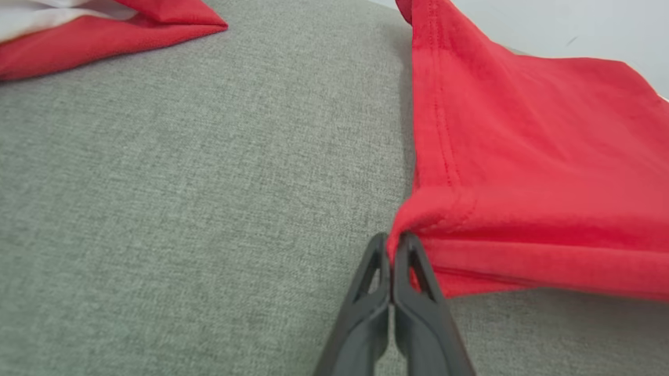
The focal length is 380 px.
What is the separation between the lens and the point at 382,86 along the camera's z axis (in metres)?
0.225

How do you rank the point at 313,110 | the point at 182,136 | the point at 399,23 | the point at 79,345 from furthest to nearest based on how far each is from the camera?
the point at 399,23
the point at 313,110
the point at 182,136
the point at 79,345

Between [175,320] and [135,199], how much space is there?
4.9cm

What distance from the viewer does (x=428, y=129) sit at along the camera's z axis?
0.626ft

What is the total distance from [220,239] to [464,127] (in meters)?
0.130

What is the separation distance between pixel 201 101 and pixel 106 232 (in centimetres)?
7.6

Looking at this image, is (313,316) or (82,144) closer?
(313,316)

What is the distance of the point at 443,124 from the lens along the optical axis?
0.194 meters

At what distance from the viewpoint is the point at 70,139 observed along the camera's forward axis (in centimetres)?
15.7

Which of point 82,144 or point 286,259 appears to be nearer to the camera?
point 286,259

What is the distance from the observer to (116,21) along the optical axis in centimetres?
20.8

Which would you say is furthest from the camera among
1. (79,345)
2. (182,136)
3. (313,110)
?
(313,110)

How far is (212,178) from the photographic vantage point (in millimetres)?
155

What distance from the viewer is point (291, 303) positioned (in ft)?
0.415

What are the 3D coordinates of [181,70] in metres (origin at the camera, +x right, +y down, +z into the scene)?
(-0.073, -0.056, 0.200)

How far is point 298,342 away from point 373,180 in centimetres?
7.8

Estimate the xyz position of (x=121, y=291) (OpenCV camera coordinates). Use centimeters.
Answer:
(-6.6, 3.2, 12.2)

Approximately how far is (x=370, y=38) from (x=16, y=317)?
0.805 ft

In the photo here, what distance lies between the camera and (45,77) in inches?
7.04

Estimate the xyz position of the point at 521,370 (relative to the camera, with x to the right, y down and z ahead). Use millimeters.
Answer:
(67, 66, 122)

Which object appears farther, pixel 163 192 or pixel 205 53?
pixel 205 53

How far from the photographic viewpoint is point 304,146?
0.578 feet

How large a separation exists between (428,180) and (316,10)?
0.616 ft
